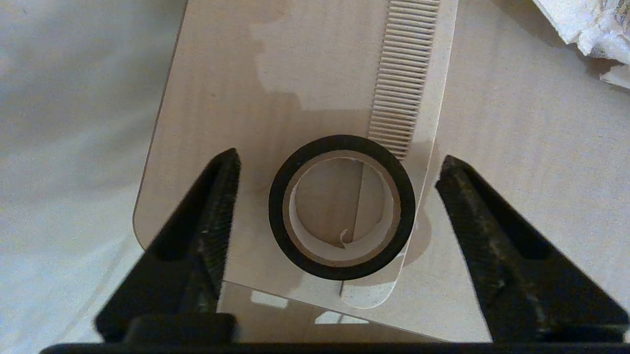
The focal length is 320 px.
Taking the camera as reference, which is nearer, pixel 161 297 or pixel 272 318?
pixel 161 297

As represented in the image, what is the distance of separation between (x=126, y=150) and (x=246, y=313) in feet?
0.356

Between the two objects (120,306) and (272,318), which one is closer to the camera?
(120,306)

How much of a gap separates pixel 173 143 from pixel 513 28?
14.8 cm

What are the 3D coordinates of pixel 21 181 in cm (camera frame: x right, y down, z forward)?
(-11.5, 0.1, 12.2)

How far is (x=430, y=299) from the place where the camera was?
14.6 centimetres

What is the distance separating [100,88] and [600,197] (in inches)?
8.93

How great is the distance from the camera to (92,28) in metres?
0.122

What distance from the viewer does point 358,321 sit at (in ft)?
0.483

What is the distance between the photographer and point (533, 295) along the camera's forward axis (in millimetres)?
64

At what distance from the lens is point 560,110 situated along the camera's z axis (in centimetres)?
13.3

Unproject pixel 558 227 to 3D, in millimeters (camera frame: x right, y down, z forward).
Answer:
(109, 22, 141)

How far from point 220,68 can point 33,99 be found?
2.64 inches

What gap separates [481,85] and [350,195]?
7.2cm

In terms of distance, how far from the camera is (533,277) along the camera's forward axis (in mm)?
68

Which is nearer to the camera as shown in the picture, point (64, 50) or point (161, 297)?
point (161, 297)

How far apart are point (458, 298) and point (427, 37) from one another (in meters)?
0.116

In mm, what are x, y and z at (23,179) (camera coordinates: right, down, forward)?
(-115, 0, 123)

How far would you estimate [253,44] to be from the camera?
128 mm

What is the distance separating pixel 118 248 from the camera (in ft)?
0.660

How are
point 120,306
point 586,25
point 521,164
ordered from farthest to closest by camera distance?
point 521,164
point 586,25
point 120,306

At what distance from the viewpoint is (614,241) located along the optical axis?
5.59 inches

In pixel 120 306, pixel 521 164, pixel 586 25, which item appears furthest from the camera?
pixel 521 164
